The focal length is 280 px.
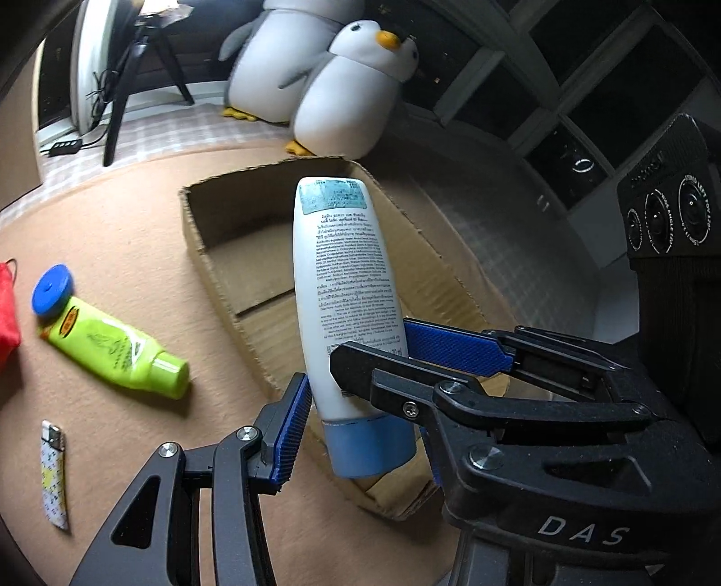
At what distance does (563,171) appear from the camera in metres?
1.00

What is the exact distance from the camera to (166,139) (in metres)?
0.25

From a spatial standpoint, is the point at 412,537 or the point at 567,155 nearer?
the point at 412,537

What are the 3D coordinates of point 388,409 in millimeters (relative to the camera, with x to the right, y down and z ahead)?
(8, 31, 81)

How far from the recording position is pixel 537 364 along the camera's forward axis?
104 mm

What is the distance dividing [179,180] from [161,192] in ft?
0.09

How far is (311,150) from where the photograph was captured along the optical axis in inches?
12.52

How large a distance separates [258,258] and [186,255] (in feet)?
0.22

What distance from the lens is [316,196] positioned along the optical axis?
0.12 metres

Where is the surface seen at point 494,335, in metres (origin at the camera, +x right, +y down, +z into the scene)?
(0.059, 0.013, 0.115)

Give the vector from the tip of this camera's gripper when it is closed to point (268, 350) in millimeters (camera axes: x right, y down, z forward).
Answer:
(-70, -2, 69)

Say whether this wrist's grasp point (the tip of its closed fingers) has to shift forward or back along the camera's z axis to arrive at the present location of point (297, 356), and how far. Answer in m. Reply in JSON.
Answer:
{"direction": "forward", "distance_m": 0.077}

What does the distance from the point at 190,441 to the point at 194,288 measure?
119mm

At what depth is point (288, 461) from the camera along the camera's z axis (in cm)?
7.5

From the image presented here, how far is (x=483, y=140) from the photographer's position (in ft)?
2.94

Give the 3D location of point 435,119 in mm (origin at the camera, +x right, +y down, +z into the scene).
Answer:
(230, -588, 702)

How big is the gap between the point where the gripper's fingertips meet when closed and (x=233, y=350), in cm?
11.3

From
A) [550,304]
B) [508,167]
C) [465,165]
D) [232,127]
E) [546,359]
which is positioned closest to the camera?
[546,359]

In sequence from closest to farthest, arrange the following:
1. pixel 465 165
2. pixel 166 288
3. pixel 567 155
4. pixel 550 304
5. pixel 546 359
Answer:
pixel 546 359 → pixel 166 288 → pixel 550 304 → pixel 465 165 → pixel 567 155

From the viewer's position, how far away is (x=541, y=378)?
101 millimetres

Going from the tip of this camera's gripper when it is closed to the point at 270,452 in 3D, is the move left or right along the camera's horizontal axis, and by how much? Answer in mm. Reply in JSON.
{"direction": "left", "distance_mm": 26}

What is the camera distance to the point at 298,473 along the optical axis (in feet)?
0.55

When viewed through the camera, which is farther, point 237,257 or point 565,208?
point 565,208

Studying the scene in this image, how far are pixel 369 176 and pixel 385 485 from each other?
0.882 ft

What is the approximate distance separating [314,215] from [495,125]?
50.41 inches

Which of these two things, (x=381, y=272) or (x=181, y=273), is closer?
(x=381, y=272)

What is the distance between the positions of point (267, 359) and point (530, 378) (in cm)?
17.2
